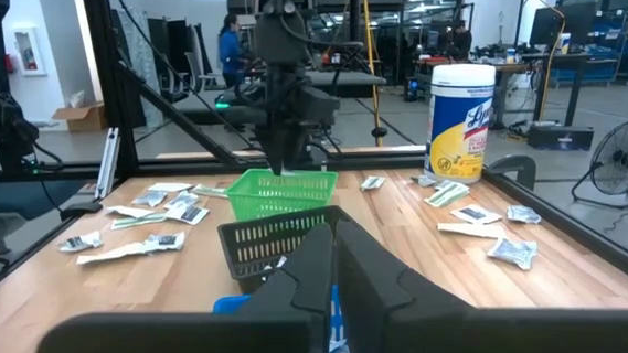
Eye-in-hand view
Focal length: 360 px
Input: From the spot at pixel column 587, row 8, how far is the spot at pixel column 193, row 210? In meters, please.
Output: roughly 3.457 meters
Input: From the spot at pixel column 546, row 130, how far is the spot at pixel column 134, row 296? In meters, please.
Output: roughly 3.396 meters
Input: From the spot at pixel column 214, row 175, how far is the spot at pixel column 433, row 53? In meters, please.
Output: roughly 3.959 meters
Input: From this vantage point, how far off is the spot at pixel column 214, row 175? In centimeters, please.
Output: Looks like 75.5 centimeters.
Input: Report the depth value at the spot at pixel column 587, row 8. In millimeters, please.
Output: About 2786 millimeters.
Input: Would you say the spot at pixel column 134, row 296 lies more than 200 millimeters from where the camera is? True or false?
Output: True
